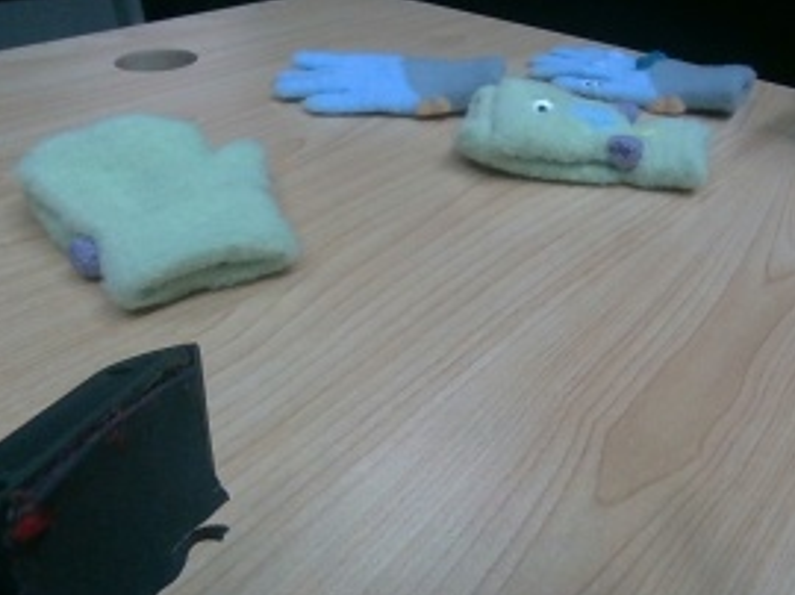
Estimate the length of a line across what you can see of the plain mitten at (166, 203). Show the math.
True size ≈ 7.8 cm
Endpoints: (55, 241), (267, 170)
Apparent size = √((267 − 55)² + (241 − 170)²) = 224 px
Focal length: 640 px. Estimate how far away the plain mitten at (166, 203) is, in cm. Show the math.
Depth = focal length × true size ÷ apparent size = 640 × 7.8 ÷ 224 = 22.3 cm
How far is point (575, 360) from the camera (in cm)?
19.6
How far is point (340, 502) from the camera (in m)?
0.15
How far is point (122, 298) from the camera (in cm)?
19.9
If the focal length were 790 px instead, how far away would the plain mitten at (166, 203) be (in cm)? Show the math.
Depth = focal length × true size ÷ apparent size = 790 × 7.8 ÷ 224 = 27.5 cm
